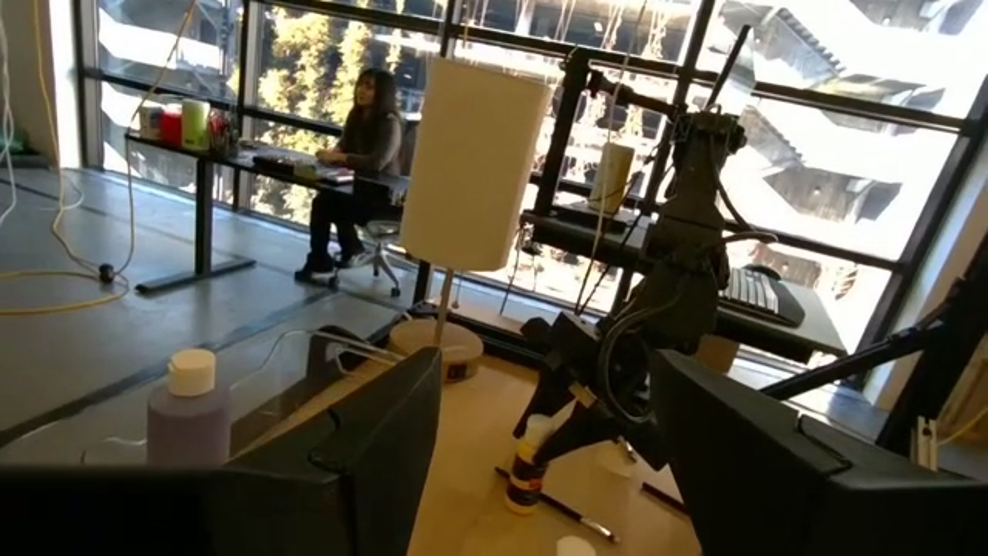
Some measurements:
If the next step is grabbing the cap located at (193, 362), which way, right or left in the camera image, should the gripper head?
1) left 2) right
1)
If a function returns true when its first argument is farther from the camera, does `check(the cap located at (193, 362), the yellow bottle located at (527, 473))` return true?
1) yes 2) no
2)
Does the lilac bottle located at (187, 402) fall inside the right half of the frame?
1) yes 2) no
2)
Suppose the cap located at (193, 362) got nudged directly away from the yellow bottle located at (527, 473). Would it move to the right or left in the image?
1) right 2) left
2)
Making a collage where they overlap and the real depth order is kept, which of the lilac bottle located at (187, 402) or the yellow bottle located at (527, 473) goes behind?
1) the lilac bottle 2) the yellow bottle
2)
